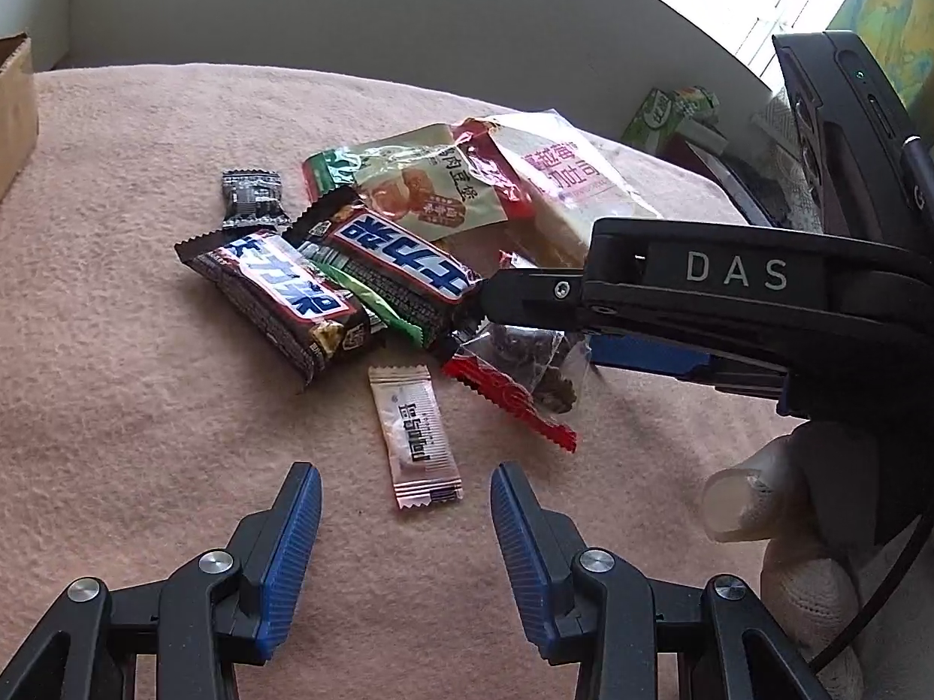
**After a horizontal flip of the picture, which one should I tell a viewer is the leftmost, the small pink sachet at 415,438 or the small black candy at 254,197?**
the small pink sachet

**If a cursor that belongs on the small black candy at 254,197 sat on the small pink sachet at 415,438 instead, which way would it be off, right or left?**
right

